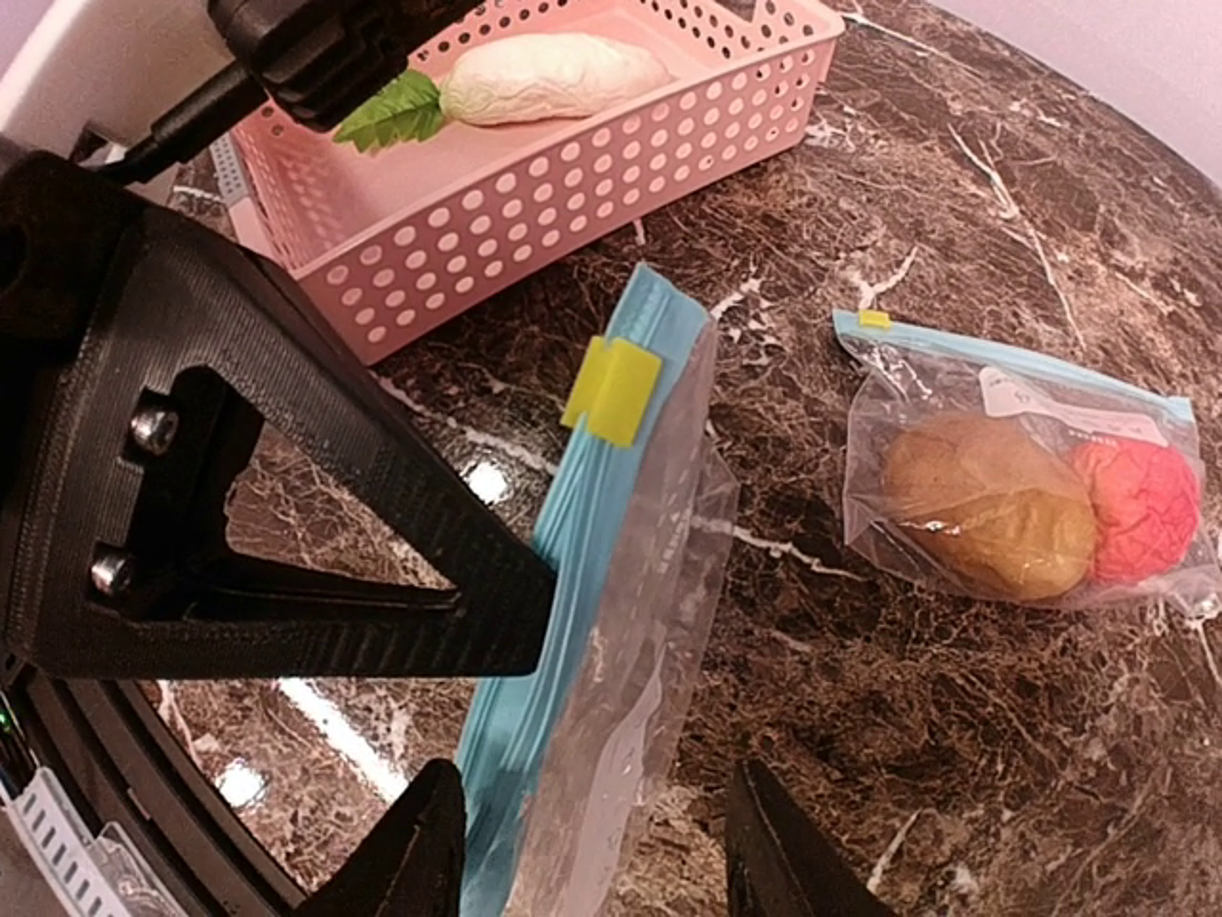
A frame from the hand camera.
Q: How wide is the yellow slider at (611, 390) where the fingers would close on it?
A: About 11mm, judging by the image.
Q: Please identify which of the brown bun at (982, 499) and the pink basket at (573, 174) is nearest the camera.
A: The brown bun, by the look of it.
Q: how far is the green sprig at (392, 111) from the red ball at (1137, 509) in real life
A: Best guess: 408mm.
